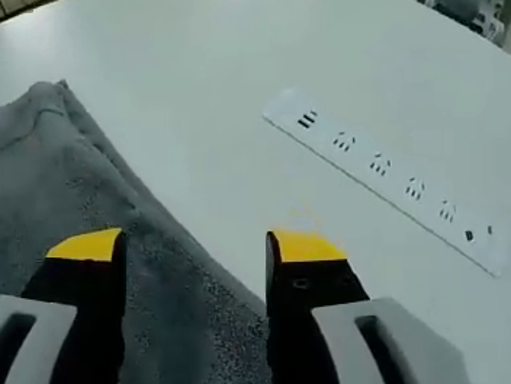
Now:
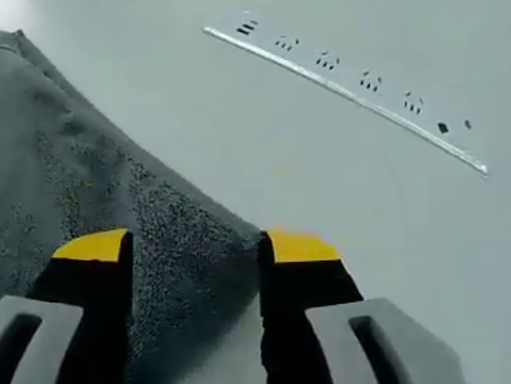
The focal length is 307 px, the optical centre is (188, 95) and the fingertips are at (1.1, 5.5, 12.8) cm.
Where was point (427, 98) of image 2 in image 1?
[459, 205]
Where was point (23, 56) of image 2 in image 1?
[71, 120]
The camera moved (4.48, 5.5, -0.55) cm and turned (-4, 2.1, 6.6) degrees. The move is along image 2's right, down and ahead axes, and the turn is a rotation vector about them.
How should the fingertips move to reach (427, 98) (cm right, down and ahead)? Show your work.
Match in image 1: (459, 205)
Lens distortion: too large to triangulate
Depth by eye ≈ 20.4 cm
Right of the camera ≈ 20.4 cm
Down from the camera ≈ 0.2 cm
Offset = (right, down, depth) − fingertips = (20.4, 0.2, 20.4) − (1.1, 5.5, 12.8) = (19.3, -5.3, 7.6) cm
Between the fingers? no
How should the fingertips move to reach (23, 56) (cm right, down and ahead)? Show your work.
Match in image 1: (71, 120)
Lens distortion: too large to triangulate
Depth by eye ≈ 28.5 cm
Right of the camera ≈ -17.2 cm
Down from the camera ≈ -4.1 cm
Offset = (right, down, depth) − fingertips = (-17.2, -4.1, 28.5) − (1.1, 5.5, 12.8) = (-18.3, -9.6, 15.7) cm
Between the fingers? no
